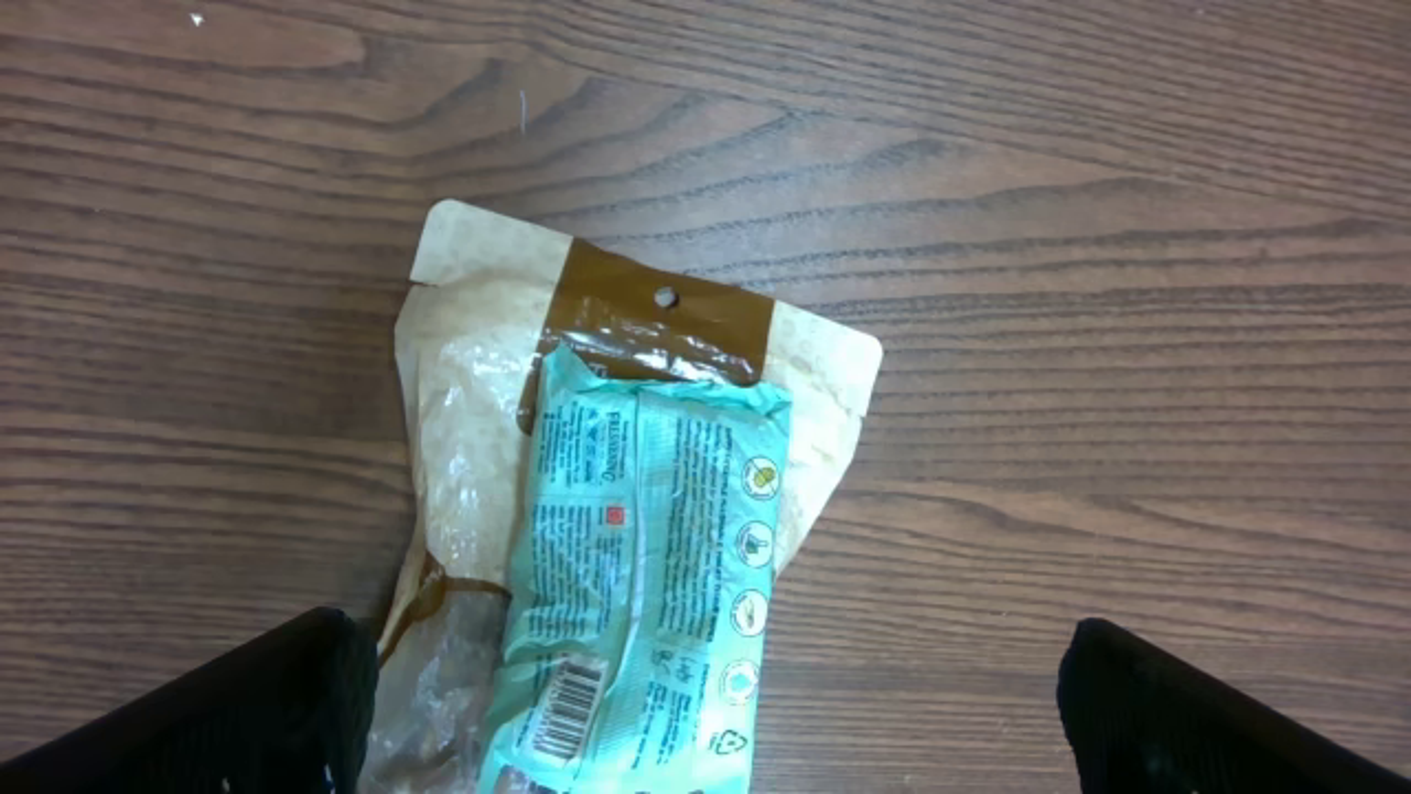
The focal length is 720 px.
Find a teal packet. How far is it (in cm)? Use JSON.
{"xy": [625, 702], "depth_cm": 20.0}
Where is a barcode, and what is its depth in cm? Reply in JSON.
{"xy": [569, 698], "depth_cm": 19.7}
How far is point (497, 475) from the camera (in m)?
0.206
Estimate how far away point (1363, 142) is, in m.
0.272
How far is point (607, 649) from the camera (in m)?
0.207
